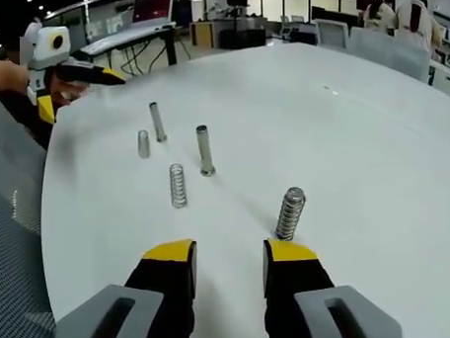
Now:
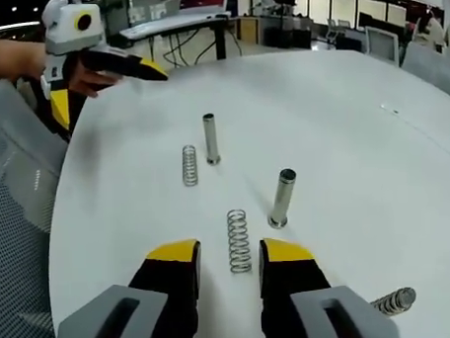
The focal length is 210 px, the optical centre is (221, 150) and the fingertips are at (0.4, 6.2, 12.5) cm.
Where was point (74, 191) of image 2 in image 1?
[59, 193]
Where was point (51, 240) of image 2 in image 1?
[43, 242]
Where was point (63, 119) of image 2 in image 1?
[51, 118]
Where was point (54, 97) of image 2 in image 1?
[41, 101]
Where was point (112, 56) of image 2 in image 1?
[81, 68]
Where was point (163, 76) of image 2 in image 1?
[123, 81]
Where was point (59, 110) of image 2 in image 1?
[47, 111]
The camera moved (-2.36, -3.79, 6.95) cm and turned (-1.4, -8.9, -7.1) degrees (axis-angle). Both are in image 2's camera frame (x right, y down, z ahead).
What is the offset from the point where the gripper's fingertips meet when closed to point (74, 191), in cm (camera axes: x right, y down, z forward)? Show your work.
In image 1: (59, 193)
Lens distortion: too large to triangulate
Estimated depth ~ 20.8 cm
Right of the camera ~ -18.1 cm
Down from the camera ~ 5.0 cm
From the fingertips = (right, down, depth) - fingertips = (-18.1, 5.0, 20.8) - (0.4, 6.2, 12.5) = (-18.5, -1.2, 8.3) cm
Is that point where the fingertips would close? no
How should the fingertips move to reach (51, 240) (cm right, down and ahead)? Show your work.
In image 1: (43, 242)
Lens distortion: too large to triangulate
Estimated depth ~ 14.9 cm
Right of the camera ~ -17.7 cm
Down from the camera ~ 9.4 cm
From the fingertips = (right, down, depth) - fingertips = (-17.7, 9.4, 14.9) - (0.4, 6.2, 12.5) = (-18.1, 3.2, 2.4) cm
Is that point where the fingertips would close? no
